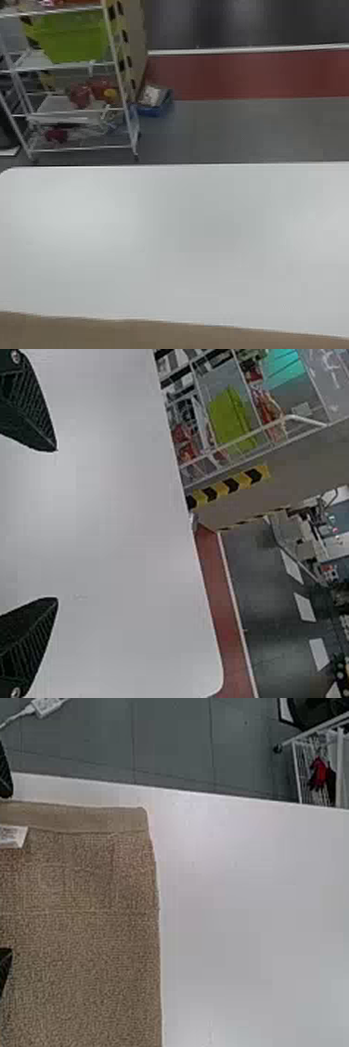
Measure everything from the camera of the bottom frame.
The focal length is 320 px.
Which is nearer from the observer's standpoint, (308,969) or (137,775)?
(308,969)

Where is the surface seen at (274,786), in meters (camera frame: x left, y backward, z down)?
(-0.498, -1.672, -0.432)

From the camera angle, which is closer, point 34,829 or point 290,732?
point 34,829

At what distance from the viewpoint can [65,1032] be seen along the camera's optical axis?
19.8 cm

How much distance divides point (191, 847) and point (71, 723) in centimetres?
101.0

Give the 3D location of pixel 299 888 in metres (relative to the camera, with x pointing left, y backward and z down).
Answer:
(-0.130, -0.353, 0.017)

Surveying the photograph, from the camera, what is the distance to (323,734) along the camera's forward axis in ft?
5.768

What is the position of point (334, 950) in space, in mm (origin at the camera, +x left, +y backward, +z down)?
(-180, -382, 88)

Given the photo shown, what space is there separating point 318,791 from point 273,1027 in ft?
5.248

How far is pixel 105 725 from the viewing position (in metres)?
1.145

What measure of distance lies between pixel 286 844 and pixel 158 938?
0.599ft

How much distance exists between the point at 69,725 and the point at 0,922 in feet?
3.497

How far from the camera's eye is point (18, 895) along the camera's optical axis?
18.9cm

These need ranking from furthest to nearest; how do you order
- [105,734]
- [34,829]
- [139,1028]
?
1. [105,734]
2. [139,1028]
3. [34,829]

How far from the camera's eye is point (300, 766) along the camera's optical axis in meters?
1.687

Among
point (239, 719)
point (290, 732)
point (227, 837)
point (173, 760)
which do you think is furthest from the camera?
point (290, 732)

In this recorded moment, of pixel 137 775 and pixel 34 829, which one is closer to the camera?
pixel 34 829

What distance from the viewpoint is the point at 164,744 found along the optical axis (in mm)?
1295

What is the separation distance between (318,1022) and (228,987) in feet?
0.460

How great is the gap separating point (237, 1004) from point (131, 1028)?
10.7 centimetres

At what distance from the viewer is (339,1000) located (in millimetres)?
381

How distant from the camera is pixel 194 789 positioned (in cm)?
136.6

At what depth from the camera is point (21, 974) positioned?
0.187 metres
